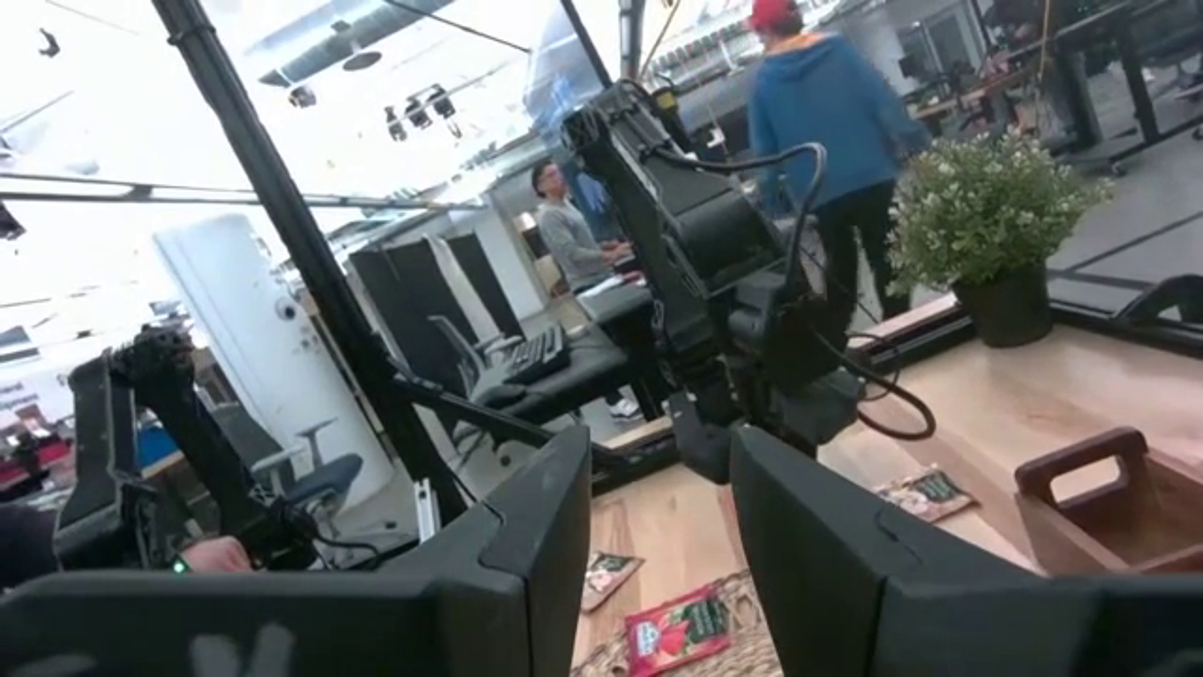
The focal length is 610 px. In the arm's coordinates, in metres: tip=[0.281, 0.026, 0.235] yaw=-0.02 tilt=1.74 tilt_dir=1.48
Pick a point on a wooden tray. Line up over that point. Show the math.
Wooden tray: at (1124, 527)
Spot straight below the gripper: below the image
Offset right in the image ≈ 0.219 m
Offset up in the image ≈ 0.218 m
Image right, in the arm's axes = (cos(yaw), sin(yaw)) = (cos(-0.02), sin(-0.02)) = (1.000, -0.020)
Image up, in the arm's axes = (-sin(yaw), cos(yaw)) = (0.020, 1.000)
Move = offset right * image right + offset up * image up = 0.219 * (1.000, -0.020) + 0.218 * (0.020, 1.000) = (0.223, 0.214) m
Target = tip + move = (0.281, 0.026) + (0.223, 0.214) = (0.504, 0.240) m
Length of the move = sqrt(0.223^2 + 0.214^2) = 0.309 m
Lined up already (within 0.02 m)? 0.309 >= 0.02, so no
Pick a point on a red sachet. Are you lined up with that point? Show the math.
Red sachet: at (679, 632)
Spot straight below the gripper: below the image
Offset right in the image ≈ -0.051 m
Offset up in the image ≈ 0.293 m
Image right, in the arm's axes = (cos(yaw), sin(yaw)) = (cos(-0.02), sin(-0.02)) = (1.000, -0.020)
Image up, in the arm's axes = (-sin(yaw), cos(yaw)) = (0.020, 1.000)
Move = offset right * image right + offset up * image up = -0.051 * (1.000, -0.020) + 0.293 * (0.020, 1.000) = (-0.045, 0.294) m
Target = tip + move = (0.281, 0.026) + (-0.045, 0.294) = (0.236, 0.320) m
Length of the move = sqrt((-0.045)^2 + 0.294^2) = 0.297 m
Lined up (within 0.02 m)? 0.297 >= 0.02, so no
